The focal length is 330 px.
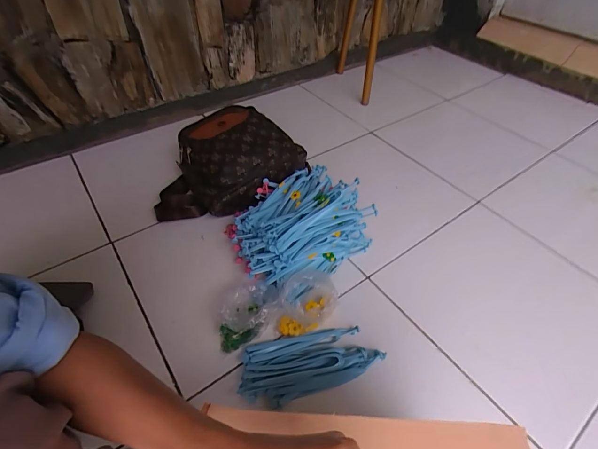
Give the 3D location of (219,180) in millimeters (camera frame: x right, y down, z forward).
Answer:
(-169, -94, 706)

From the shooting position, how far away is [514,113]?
120.6cm

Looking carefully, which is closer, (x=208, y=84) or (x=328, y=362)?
(x=328, y=362)

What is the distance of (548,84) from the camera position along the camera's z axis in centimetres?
119.4

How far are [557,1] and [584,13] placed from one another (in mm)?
95

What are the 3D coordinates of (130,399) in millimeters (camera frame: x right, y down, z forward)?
(-121, 125, 239)

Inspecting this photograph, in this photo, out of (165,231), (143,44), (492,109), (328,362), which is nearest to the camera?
(328,362)

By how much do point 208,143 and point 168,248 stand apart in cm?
24.6

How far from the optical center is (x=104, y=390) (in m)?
0.249

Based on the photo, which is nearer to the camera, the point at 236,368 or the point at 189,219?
the point at 236,368

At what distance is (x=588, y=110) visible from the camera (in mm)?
1125

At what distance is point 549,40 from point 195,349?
5.067ft

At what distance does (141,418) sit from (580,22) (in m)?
1.641

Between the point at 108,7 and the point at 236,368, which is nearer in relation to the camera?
the point at 236,368

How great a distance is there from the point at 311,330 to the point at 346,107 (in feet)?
2.537

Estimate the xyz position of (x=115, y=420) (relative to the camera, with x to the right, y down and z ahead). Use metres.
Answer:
(-0.133, 0.142, 0.243)

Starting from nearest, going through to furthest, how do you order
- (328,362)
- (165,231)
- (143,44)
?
(328,362)
(165,231)
(143,44)

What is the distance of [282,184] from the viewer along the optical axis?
0.709m

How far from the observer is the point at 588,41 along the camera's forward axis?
1142 millimetres

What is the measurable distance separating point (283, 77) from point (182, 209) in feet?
2.125

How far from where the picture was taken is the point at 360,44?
1.288 meters

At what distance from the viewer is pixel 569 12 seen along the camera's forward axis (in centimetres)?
113.6

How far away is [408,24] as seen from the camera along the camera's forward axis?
136.5 cm
